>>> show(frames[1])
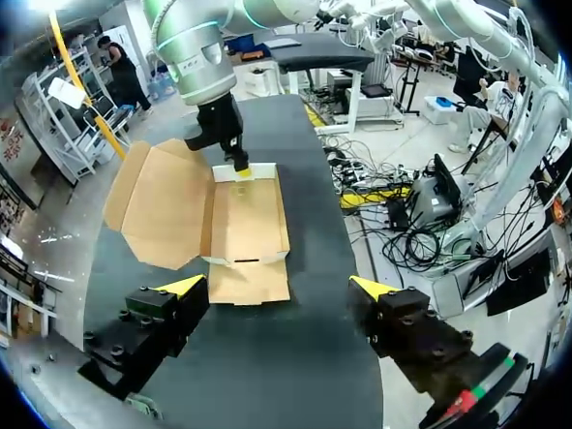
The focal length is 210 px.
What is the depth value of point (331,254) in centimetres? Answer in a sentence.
It's roughly 35.9 centimetres from the lens.
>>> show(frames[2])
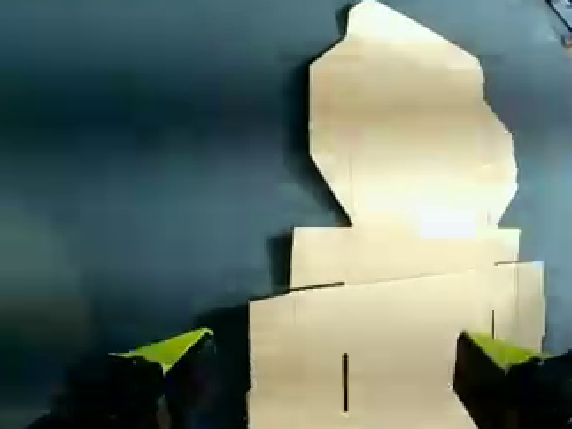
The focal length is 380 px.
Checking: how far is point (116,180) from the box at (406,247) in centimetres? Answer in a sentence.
The distance is about 20.2 centimetres.
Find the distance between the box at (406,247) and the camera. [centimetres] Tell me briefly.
Maybe 26.6 centimetres.
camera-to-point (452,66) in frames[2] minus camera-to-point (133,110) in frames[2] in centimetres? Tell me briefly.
13.3 centimetres behind.
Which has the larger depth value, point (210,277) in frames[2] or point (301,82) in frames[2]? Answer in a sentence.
Point (301,82) in frames[2], it's more distant.
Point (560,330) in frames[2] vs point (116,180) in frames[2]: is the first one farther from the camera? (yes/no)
yes
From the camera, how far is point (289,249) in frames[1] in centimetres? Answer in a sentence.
It's roughly 37.1 centimetres from the lens.
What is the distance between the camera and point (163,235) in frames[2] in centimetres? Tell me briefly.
Maybe 18.6 centimetres.
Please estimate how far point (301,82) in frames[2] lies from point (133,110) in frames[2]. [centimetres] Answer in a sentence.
I get 11.0 centimetres.
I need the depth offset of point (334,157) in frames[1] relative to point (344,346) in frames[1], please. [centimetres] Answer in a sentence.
Point (334,157) in frames[1] is farther by 124.0 centimetres.
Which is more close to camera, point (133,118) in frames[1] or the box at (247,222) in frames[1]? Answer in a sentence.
It looks like the box at (247,222) in frames[1] is nearer.
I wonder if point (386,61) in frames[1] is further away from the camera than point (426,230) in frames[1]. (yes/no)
yes
